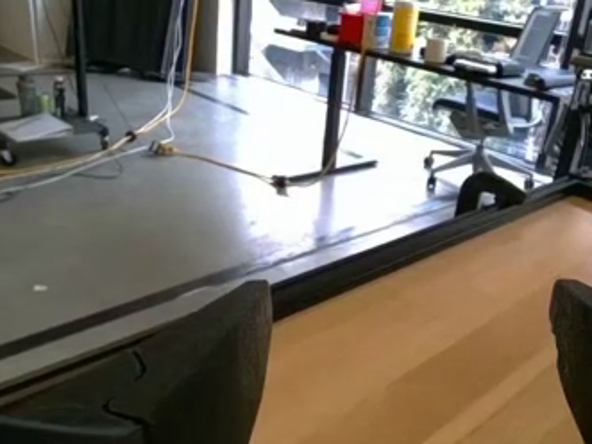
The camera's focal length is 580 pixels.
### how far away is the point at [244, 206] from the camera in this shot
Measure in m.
2.68

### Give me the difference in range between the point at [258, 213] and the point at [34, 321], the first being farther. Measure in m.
0.80

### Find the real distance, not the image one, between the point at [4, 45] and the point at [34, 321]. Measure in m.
3.13

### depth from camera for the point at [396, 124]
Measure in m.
4.01

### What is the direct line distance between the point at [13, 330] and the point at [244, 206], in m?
1.15

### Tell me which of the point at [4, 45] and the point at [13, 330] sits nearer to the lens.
point at [13, 330]

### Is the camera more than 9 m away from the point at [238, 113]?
No.

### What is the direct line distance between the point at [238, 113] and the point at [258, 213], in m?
1.55

